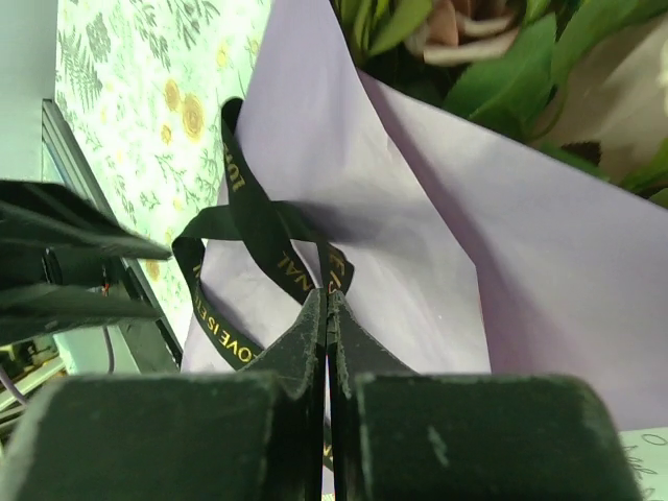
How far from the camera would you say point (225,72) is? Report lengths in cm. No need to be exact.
31 centimeters
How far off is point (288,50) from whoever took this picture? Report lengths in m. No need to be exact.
0.19 meters
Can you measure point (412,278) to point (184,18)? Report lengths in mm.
299 millimeters
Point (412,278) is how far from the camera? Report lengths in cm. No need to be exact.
17 centimeters
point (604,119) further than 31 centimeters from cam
no
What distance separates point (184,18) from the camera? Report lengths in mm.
331 millimeters
